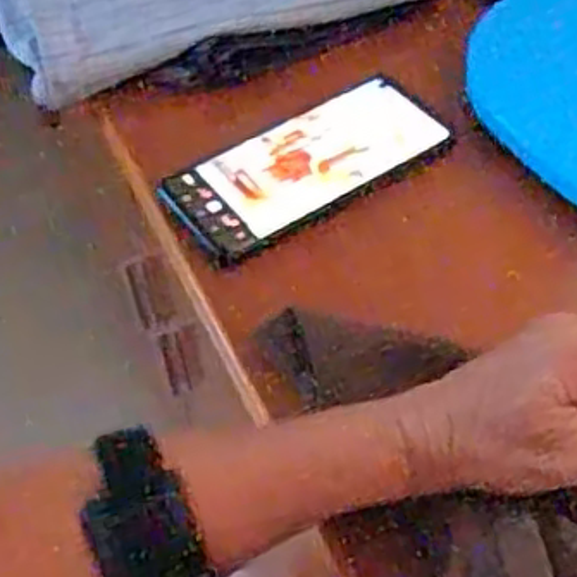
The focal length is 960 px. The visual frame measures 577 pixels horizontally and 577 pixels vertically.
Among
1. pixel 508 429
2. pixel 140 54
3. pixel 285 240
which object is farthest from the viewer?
pixel 140 54

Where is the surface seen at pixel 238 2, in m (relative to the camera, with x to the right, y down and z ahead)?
(-0.032, -0.183, 0.608)

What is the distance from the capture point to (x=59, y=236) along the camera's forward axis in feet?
1.916

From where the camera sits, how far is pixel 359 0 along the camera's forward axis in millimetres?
613

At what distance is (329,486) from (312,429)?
23 millimetres

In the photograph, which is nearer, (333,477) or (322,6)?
(333,477)

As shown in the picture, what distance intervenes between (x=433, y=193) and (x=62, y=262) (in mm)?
228

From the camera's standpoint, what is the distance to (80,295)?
0.592 metres

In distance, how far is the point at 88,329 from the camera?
595mm

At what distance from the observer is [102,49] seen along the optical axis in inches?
23.71

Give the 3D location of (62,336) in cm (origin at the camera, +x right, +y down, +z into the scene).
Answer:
(-13.6, 2.9, 58.7)

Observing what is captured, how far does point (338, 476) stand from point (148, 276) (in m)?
0.279

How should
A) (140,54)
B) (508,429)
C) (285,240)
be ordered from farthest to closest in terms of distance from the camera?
(140,54)
(285,240)
(508,429)

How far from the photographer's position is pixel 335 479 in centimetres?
36.4

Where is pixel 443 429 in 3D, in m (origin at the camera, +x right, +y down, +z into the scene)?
(0.057, 0.052, 0.357)

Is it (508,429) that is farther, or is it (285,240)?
(285,240)

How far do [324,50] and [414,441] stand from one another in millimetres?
323

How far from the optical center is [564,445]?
344mm

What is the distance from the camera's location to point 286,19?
1.987 feet

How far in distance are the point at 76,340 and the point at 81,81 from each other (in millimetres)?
158

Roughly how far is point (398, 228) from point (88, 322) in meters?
0.206

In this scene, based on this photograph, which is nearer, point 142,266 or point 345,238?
point 345,238

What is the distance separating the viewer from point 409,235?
1.685 ft
